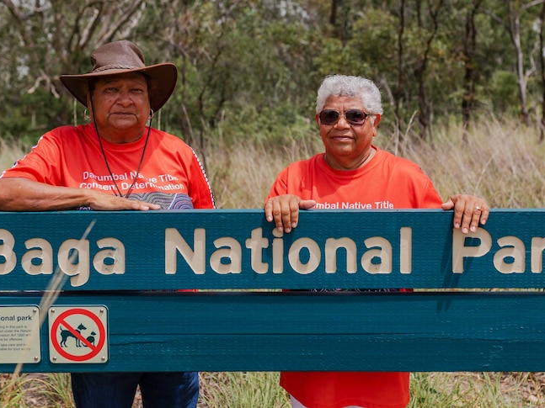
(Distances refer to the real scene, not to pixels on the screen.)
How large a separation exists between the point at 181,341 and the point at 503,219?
0.98m

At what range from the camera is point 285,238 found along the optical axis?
1990mm

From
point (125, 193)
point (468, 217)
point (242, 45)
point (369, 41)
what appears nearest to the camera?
point (468, 217)

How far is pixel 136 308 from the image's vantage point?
2031mm

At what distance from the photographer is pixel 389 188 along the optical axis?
2.34 meters

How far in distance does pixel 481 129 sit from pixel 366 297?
20.9ft

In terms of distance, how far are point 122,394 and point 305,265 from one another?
0.84m

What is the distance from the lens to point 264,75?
1919cm

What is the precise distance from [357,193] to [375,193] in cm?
6

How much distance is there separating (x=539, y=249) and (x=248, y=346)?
866 mm

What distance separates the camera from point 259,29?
17765 millimetres

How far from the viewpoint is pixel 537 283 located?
198 cm

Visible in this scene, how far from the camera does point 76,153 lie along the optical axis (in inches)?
94.7

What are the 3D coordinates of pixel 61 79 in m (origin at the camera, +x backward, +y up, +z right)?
(-2.55, 0.45, -0.76)

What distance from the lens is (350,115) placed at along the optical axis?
236 centimetres

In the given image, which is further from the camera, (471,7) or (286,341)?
(471,7)

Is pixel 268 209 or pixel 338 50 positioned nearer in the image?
pixel 268 209

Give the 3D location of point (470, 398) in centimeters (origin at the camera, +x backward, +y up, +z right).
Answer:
(-319, -88, 90)

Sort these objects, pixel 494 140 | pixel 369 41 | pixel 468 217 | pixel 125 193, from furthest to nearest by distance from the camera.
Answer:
pixel 369 41 > pixel 494 140 > pixel 125 193 > pixel 468 217

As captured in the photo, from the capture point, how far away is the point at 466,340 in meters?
2.02

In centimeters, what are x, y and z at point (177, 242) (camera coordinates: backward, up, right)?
(-200, -11, -27)

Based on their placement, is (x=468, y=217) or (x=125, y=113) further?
(x=125, y=113)

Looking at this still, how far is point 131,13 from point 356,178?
12782mm
